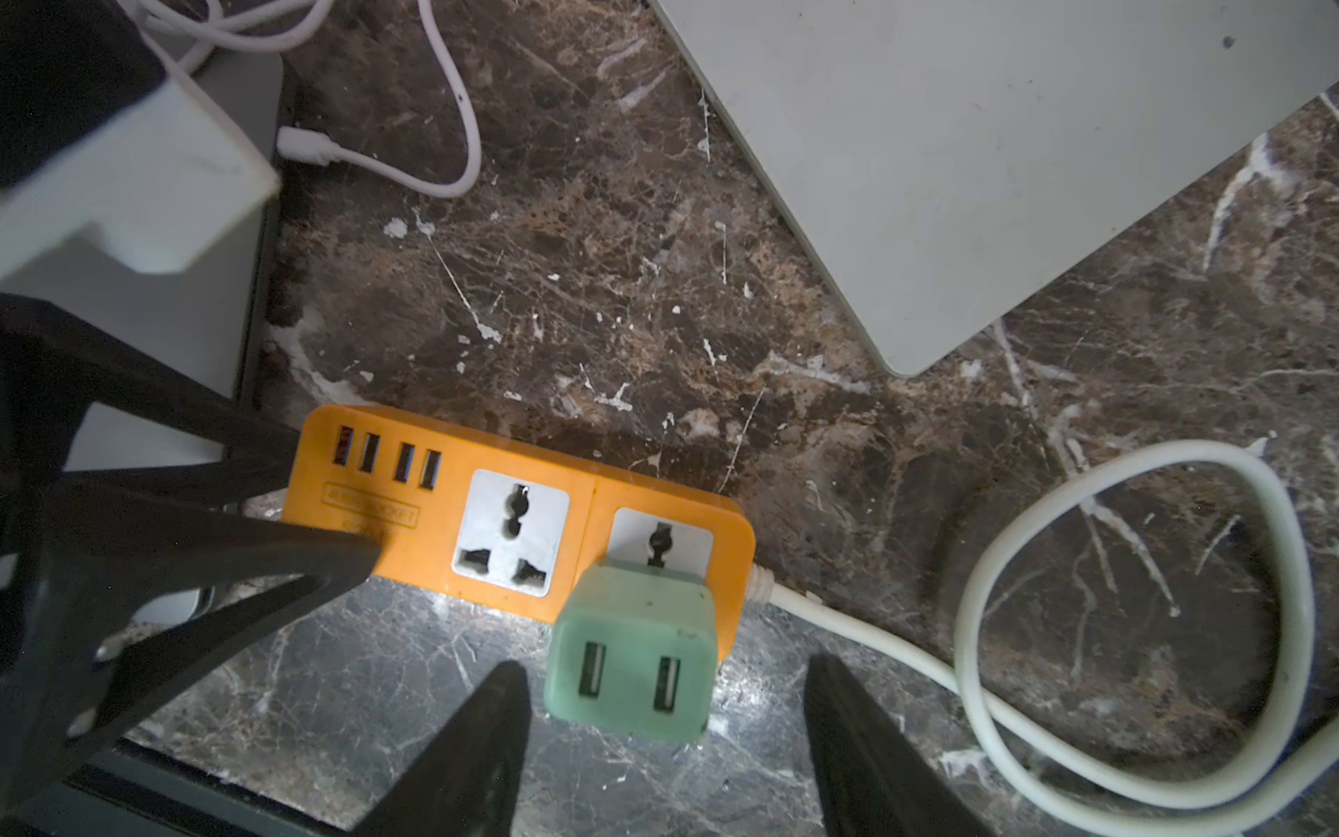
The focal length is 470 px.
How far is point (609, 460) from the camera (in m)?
0.188
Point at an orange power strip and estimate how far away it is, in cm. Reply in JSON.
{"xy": [586, 523], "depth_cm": 15.7}
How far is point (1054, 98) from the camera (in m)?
0.175
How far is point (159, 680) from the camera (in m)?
0.113
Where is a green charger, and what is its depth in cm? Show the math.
Location: (635, 659)
Edges: (551, 636), (717, 665)
Size in the image = √((717 - 551)² + (665 - 636)²) = 169 px
Physical size ≈ 4.1 cm
Depth = focal length · physical size / size in the image = 470 · 4.1 / 169 = 11.4 cm
